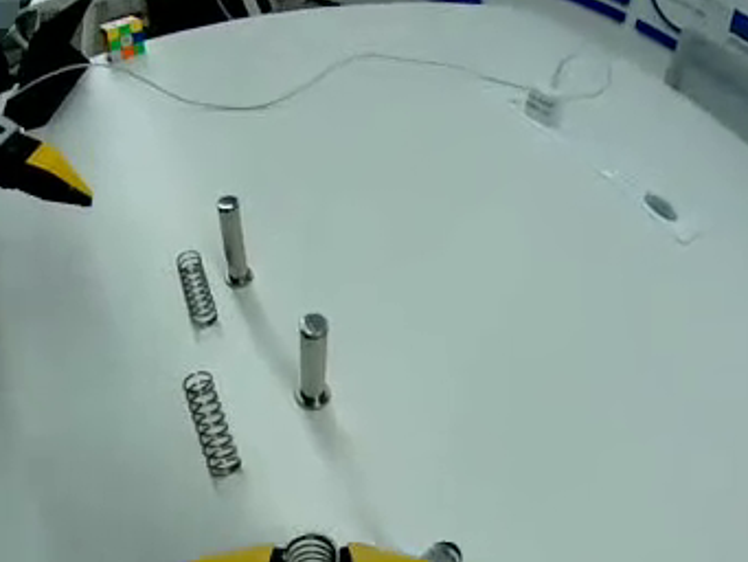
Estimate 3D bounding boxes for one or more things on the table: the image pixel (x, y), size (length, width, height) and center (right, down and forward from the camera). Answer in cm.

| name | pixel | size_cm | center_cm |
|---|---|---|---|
| silver metal pin | [312, 391] | [1.3, 1.1, 5.9] | [-2.7, 3.9, 20.1] |
| silver metal pin | [229, 211] | [1.3, 0.9, 5.9] | [-7.6, -1.9, 25.1] |

